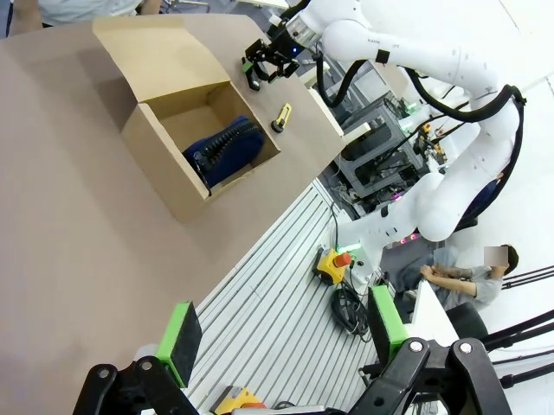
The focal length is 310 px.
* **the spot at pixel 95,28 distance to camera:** 40.6 centimetres
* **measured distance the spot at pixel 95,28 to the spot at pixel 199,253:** 43.4 centimetres
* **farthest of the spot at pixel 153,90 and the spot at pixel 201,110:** the spot at pixel 201,110
